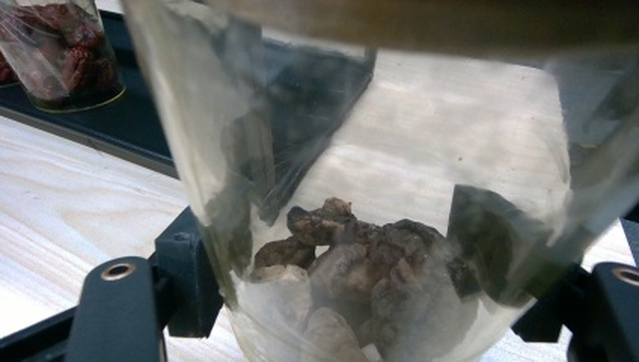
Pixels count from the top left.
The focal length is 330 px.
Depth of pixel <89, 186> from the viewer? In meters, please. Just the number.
0.206
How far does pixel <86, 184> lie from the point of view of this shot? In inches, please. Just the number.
8.2
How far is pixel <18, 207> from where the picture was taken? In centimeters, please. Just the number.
19.2
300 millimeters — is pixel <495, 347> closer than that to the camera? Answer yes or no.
yes
